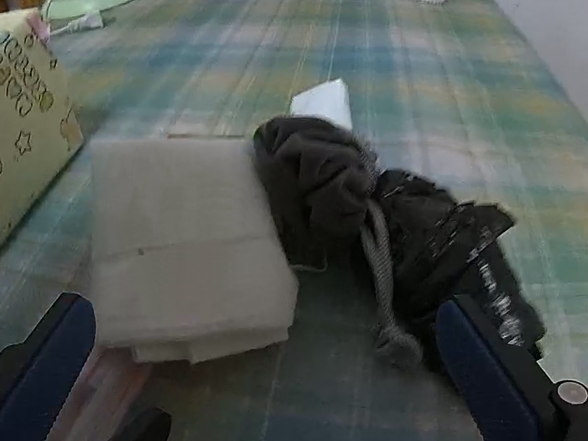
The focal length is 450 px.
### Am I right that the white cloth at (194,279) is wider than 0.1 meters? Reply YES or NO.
NO

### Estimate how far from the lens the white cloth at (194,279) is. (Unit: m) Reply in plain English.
The depth is 0.148 meters.

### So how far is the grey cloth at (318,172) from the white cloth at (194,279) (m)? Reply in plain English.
roughly 0.064 meters

